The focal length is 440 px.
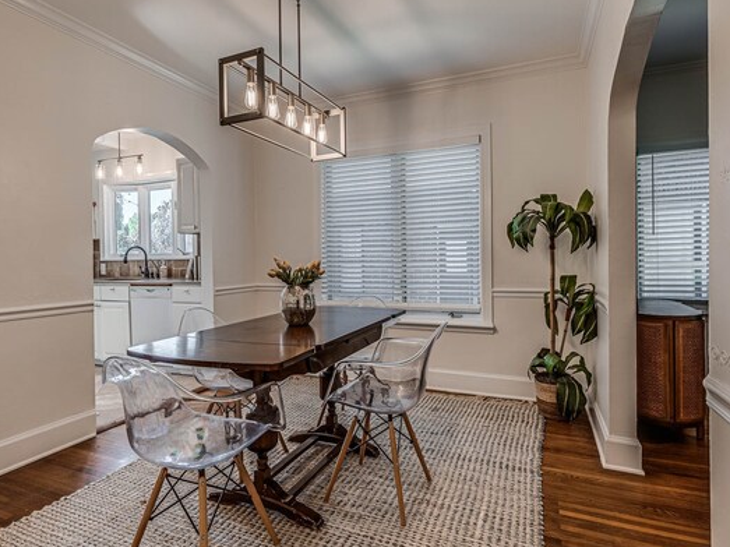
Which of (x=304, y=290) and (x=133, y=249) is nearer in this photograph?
(x=304, y=290)

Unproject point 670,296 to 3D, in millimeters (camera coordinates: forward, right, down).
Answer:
(3614, 2454, 189)

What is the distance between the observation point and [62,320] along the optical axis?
2.82m

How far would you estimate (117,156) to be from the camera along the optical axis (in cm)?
582

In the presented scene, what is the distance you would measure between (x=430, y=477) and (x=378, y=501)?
0.35 meters

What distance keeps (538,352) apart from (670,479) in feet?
4.56

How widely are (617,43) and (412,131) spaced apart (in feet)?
6.68

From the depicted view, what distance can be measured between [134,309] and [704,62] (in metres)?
5.64

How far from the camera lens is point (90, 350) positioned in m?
2.99

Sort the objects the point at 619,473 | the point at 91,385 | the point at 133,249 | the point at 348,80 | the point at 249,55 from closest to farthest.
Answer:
the point at 249,55, the point at 619,473, the point at 91,385, the point at 348,80, the point at 133,249

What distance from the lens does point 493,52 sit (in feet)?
11.4

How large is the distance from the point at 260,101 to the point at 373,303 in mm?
2517

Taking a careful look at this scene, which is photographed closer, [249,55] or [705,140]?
[249,55]

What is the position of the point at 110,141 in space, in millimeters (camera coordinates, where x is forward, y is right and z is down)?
(5570, -3257, -1684)

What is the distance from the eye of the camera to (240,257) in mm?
4533

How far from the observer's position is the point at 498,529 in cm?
193

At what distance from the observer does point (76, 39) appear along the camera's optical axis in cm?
289

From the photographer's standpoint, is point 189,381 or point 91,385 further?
point 189,381

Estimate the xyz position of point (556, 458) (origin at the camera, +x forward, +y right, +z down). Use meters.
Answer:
(2.66, 1.15, 1.11)

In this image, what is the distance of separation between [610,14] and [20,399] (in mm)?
4031

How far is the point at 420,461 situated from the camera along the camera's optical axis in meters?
2.33

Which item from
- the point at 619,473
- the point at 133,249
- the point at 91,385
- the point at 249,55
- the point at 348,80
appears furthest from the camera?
the point at 133,249

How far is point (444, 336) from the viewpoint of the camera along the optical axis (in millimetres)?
3967
